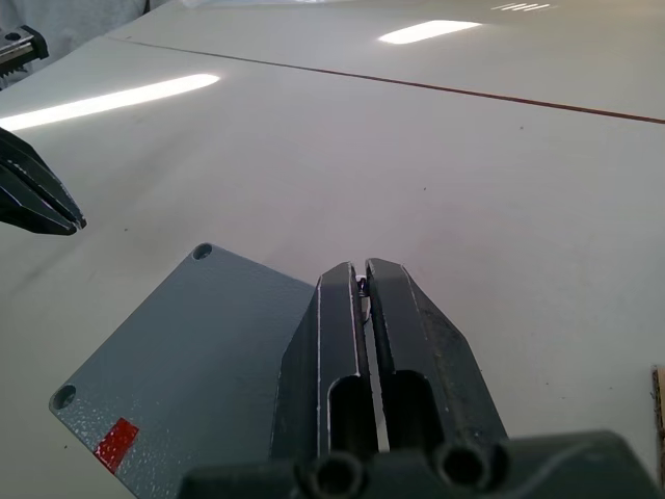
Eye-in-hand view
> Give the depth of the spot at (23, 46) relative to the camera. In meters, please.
0.199
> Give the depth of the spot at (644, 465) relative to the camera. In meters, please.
0.116
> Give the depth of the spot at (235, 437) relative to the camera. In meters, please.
0.097
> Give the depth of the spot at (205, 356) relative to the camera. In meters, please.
0.113
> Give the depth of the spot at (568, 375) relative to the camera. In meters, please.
0.135
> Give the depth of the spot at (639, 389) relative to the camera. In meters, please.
0.130
